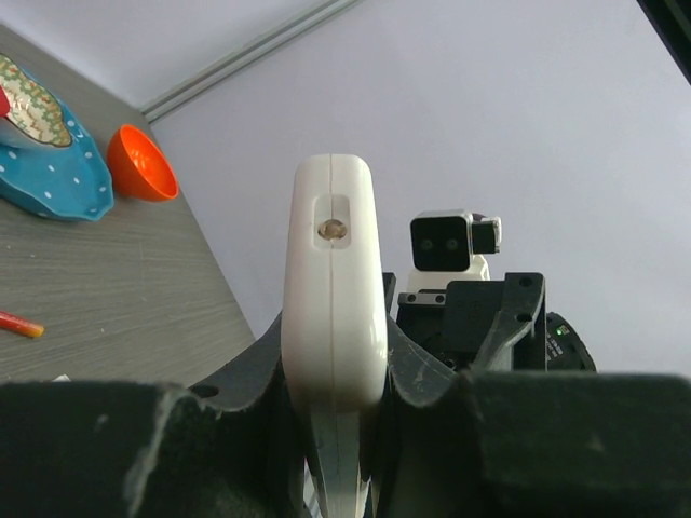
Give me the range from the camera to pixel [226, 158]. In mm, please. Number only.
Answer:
833
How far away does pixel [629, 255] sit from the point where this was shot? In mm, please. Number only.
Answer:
741
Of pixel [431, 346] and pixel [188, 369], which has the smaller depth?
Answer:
pixel [431, 346]
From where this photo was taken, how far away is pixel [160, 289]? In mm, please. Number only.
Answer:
550
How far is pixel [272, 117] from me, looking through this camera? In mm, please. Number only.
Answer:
827
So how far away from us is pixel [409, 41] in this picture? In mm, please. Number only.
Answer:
804
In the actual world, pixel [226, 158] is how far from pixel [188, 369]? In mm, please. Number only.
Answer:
465
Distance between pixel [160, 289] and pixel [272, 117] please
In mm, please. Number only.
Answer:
434
